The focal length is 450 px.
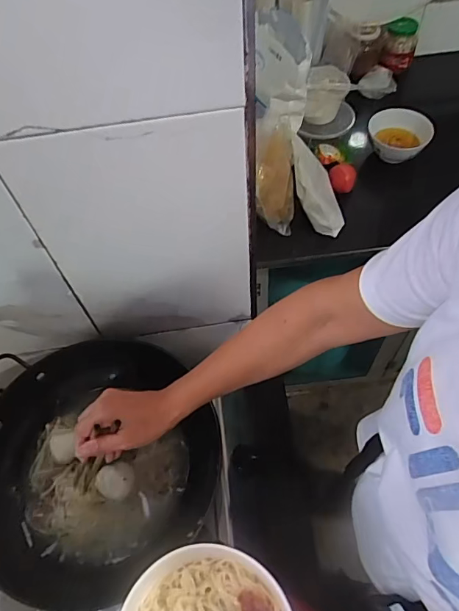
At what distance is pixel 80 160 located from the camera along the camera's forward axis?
0.45 m

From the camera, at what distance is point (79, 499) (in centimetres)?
63.1

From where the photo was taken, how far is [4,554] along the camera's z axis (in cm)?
58.0

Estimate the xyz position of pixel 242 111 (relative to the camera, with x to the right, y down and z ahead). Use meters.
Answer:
(0.012, -0.182, 0.424)

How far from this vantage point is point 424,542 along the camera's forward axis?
0.35 m

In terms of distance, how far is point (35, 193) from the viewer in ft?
1.58

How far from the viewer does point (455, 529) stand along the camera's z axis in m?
0.31

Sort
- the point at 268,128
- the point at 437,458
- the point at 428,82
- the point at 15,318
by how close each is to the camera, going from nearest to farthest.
the point at 437,458 → the point at 15,318 → the point at 268,128 → the point at 428,82

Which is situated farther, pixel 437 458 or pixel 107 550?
pixel 107 550

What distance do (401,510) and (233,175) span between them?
36.6 centimetres

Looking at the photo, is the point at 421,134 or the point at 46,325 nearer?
the point at 46,325

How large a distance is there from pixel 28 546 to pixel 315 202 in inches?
26.11

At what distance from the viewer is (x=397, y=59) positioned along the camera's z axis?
1063mm

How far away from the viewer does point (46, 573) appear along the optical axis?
0.57 metres

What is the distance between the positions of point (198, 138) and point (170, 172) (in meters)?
0.06

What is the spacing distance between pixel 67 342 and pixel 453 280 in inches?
24.06

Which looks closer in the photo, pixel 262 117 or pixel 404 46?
pixel 262 117

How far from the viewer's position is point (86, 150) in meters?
0.44

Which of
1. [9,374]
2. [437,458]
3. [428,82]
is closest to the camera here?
[437,458]

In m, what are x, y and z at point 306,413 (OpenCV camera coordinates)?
(0.258, 0.364, 1.519)

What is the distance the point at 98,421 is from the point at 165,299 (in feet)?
0.76

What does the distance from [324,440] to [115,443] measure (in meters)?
1.02

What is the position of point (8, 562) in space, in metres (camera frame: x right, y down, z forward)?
(-0.278, 0.324, 0.570)
